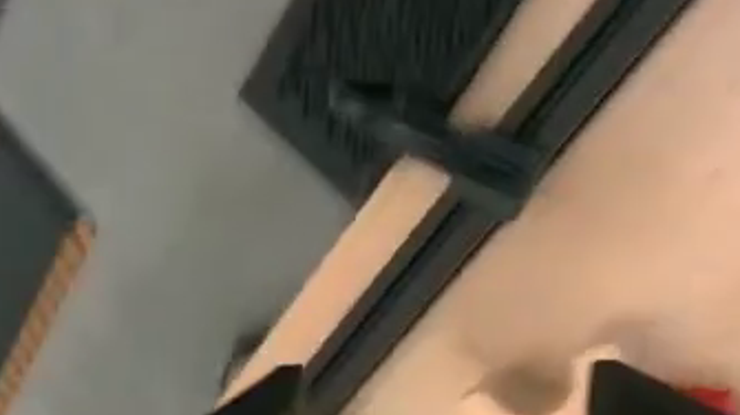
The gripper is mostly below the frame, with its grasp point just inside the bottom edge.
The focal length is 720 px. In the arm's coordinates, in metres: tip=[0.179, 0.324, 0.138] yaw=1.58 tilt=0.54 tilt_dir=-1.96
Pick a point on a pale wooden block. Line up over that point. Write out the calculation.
Pale wooden block: at (535, 394)
Going straight down, the gripper lands at: (631, 270)
Gap right in the picture ≈ -0.032 m
Gap up in the picture ≈ -0.048 m
Picture right, in the arm's axes = (cos(yaw), sin(yaw)) = (cos(1.58), sin(1.58)) = (-0.009, 1.000)
Picture up, in the arm's axes = (-sin(yaw), cos(yaw)) = (-1.000, -0.009)
Move = gap right × picture right + gap up × picture up = -0.032 × (-0.009, 1.000) + (-0.048) × (-1.000, -0.009) = (0.048, -0.032) m
New position = tip + move = (0.179, 0.324) + (0.048, -0.032) = (0.227, 0.292) m
Length of the move = √(0.048² + (-0.032)²) = 0.058 m
Lined up before the move (within 0.02 m)? 0.058 ≥ 0.02, so no
